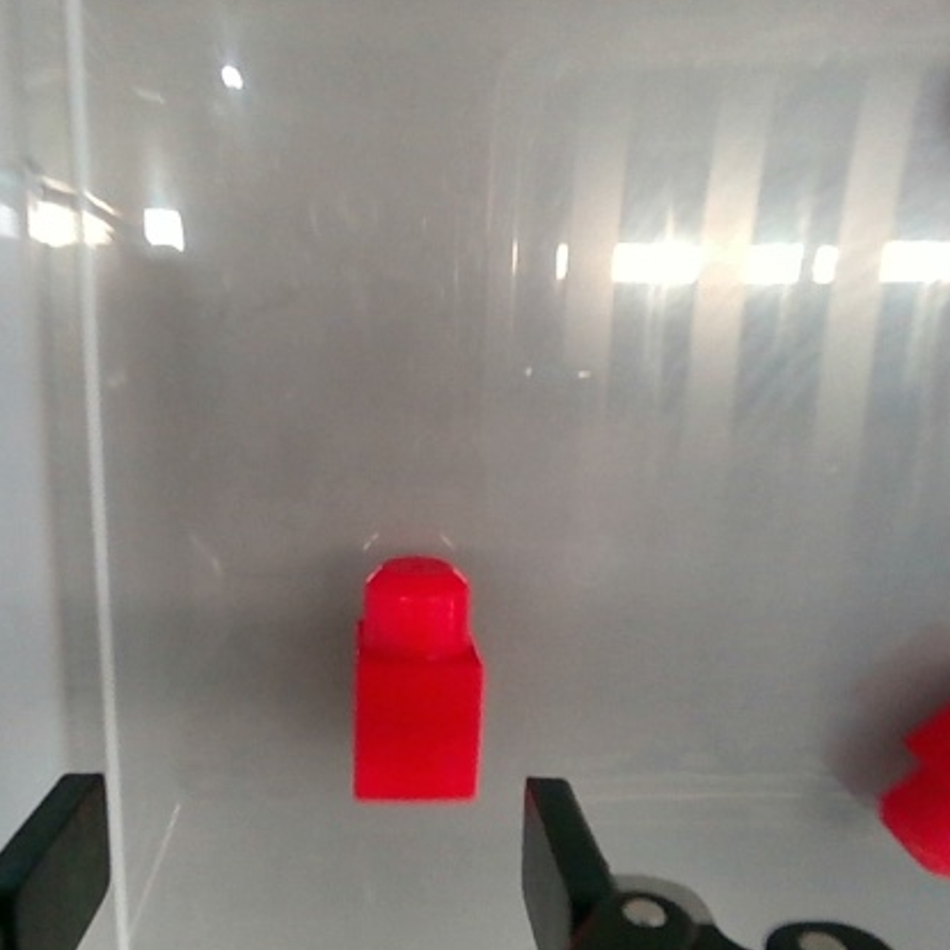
the red block at 420,671 ahead of fingertips along the approach axis (millimeters) = 53
the red block at 420,671 side relative to gripper (left/right) = right
Up or down in image to aim the gripper at the red block at 420,671 = up
